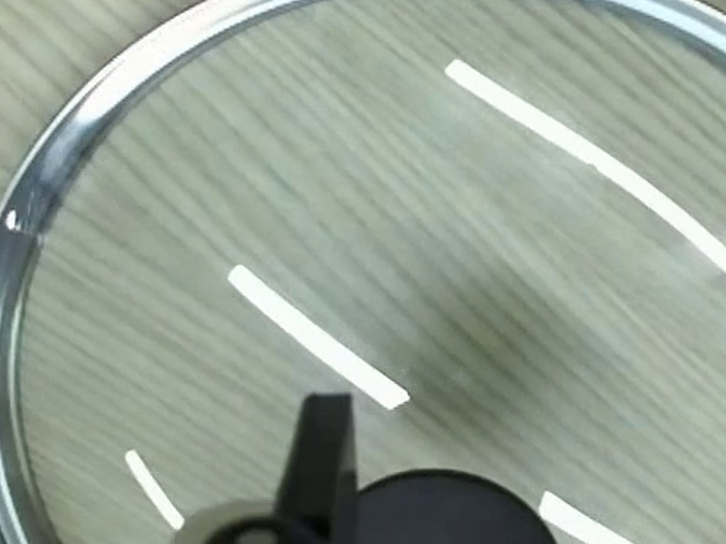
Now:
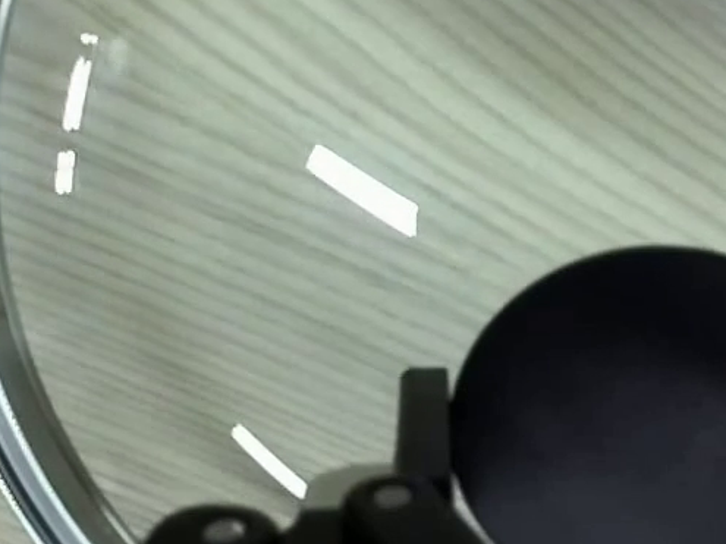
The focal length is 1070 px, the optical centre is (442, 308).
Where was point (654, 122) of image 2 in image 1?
[521, 329]
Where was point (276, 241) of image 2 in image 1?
[187, 358]
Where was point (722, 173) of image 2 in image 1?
[570, 380]
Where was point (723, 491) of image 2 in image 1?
out of view
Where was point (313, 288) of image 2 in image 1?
[211, 402]
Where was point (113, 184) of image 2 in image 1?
[56, 284]
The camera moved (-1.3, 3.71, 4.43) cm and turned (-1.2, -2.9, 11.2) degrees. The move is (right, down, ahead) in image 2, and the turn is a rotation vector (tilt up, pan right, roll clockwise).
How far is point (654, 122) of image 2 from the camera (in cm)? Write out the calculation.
In image 1: (521, 329)
Lens distortion: small
Without the rotation = (521, 329) rotated by (1.2, 2.9, -11.2) degrees = (576, 286)
Shift in y = 286 - 122 = 164 px
Pixels from centre = 286 - 308 = -22 px
Depth = (focal length * move down - pixels from centre * move ahead) / shift = (1070 * 3.71 - (-22) * 4.43) / 164 = (3969.7 - (-97.46)) / 164 = 4067.16 / 164 = 24.8 cm
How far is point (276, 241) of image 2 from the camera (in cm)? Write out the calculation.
In image 1: (187, 358)
Lens distortion: small
Without the rotation = (187, 358) rotated by (1.2, 2.9, -11.2) degrees = (256, 378)
Shift in y = 378 - 241 = 137 px
Pixels from centre = 378 - 308 = 70 px
Depth = (focal length * move down - pixels from centre * move ahead) / shift = (1070 * 3.71 - 70 * 4.43) / 137 = (3969.7 - 310.1) / 137 = 3659.6 / 137 = 26.7 cm
